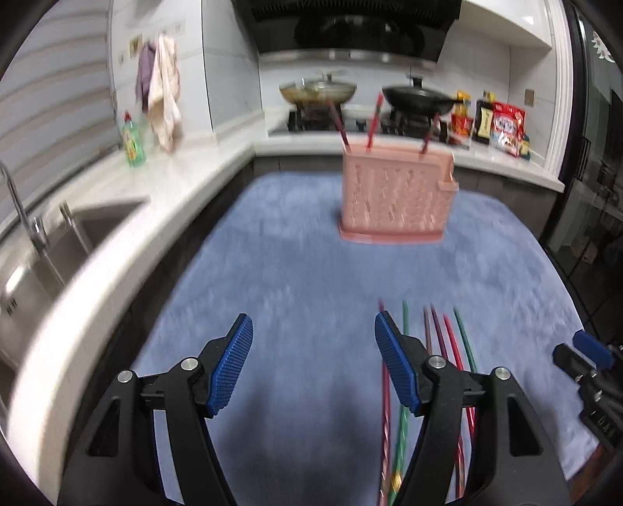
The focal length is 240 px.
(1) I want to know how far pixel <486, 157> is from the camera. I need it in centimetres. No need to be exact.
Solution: About 64 cm
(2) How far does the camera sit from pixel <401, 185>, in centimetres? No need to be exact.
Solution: About 31 cm
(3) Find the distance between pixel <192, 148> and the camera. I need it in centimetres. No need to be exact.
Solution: About 71 cm
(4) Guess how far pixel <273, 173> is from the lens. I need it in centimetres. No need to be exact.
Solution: About 77 cm
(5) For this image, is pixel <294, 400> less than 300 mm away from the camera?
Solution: Yes
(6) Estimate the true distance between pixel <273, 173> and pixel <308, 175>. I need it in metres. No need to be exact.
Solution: About 0.22 m
